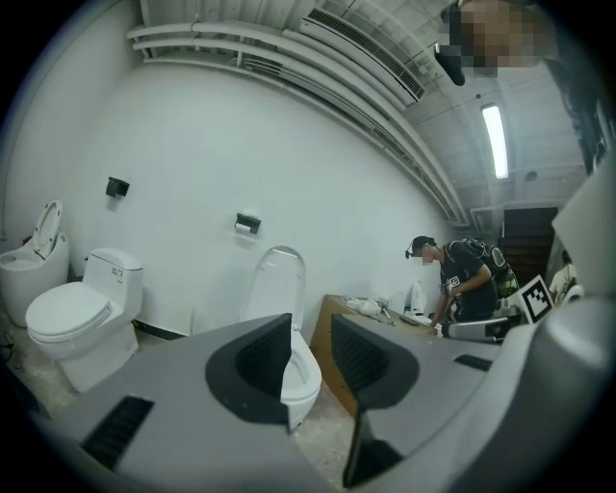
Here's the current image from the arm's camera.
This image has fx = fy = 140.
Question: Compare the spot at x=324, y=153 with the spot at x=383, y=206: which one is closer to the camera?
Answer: spot at x=324, y=153

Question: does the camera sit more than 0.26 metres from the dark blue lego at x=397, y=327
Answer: Not visible.

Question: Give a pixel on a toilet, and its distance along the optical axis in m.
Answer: x=300, y=371, 0.63 metres

